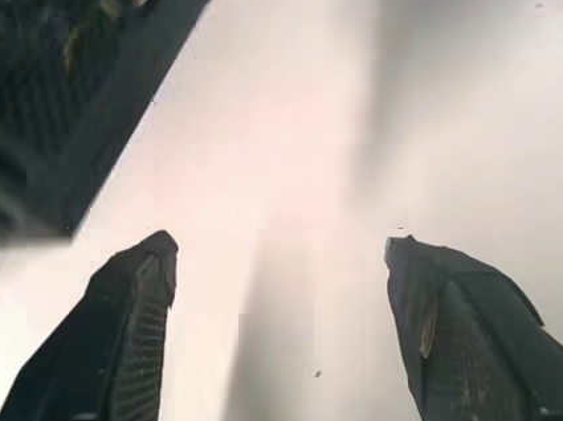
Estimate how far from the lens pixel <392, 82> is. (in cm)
17.6cm
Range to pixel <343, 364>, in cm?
12.1cm
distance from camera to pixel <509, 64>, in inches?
6.1in
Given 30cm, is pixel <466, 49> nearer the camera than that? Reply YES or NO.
YES
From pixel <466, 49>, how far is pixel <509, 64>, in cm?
1.7cm
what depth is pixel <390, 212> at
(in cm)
14.3cm
